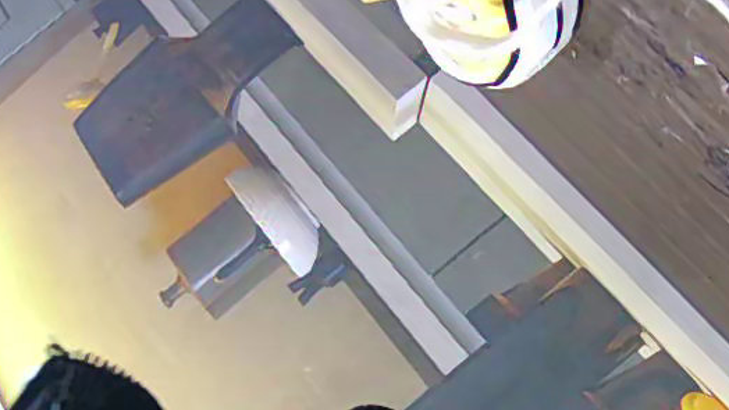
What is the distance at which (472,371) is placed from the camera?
593mm

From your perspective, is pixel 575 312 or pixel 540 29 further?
pixel 575 312

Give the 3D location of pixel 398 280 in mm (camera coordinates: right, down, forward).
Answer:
(30, 65, 654)

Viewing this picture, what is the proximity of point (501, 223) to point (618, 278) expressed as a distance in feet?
0.37

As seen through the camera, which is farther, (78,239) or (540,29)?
(78,239)

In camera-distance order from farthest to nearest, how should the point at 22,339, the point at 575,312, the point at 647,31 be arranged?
the point at 22,339 > the point at 575,312 > the point at 647,31

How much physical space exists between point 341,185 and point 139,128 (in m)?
0.25

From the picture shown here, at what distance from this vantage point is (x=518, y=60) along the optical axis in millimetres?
333

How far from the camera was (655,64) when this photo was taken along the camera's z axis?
31.0 centimetres

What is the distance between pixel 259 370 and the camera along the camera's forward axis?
677 mm

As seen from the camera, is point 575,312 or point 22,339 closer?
point 575,312

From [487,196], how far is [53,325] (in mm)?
451

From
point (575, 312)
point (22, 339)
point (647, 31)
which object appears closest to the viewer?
point (647, 31)

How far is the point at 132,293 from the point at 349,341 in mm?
240

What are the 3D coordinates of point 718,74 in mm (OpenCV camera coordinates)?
(127, -47, 267)

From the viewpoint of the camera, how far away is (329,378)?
0.65 m

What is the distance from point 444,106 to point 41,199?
44.7 cm

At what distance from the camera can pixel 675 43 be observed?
282 millimetres

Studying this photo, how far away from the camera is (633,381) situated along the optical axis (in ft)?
1.75

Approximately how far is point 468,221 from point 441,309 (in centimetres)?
8.0

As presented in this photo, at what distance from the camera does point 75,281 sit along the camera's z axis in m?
0.80

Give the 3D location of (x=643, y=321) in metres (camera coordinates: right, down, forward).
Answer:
(0.212, 0.087, 0.551)

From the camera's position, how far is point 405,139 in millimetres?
709
